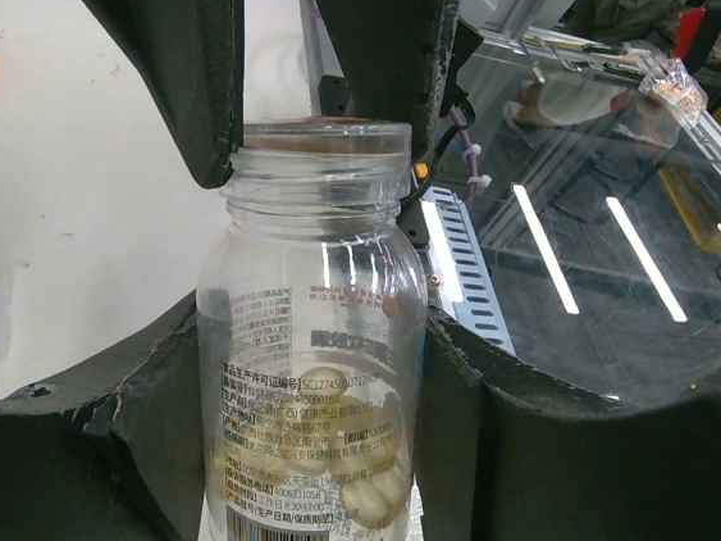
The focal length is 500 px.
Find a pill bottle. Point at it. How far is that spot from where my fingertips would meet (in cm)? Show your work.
Where the fingertips would meet: pixel (312, 299), depth ≈ 14.9 cm
Pill bottle: pixel (313, 287), depth ≈ 9.3 cm
Ahead = object depth - fingertip depth = 9.3 - 14.9 = -5.6 cm
Right of the fingertips ≈ 0.0 cm
Down from the fingertips ≈ -0.9 cm
Straight-line distance = √(ahead² + right² + down²) = √((-5.6)² + 0.0² + (-0.9)²) = 5.7 cm
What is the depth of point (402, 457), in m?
0.11
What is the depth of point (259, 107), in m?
0.43
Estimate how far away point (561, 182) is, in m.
0.49
